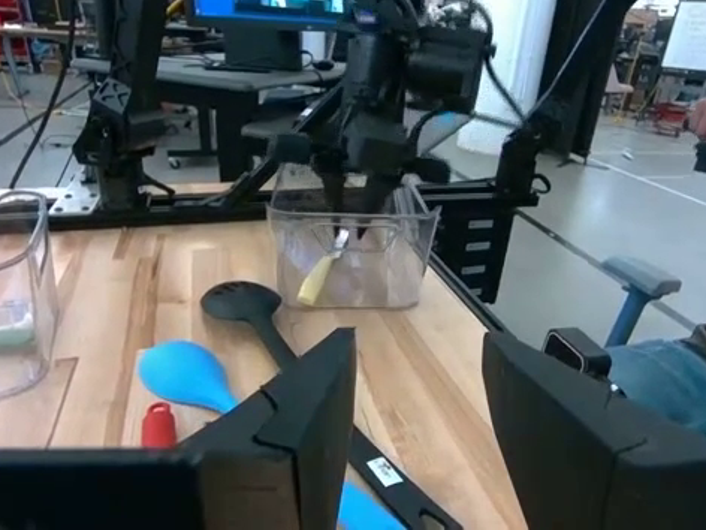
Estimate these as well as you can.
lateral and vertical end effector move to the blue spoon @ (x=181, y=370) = left by 16.7 centimeters, down by 15.6 centimeters
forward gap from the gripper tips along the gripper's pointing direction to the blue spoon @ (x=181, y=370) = 23.7 centimeters
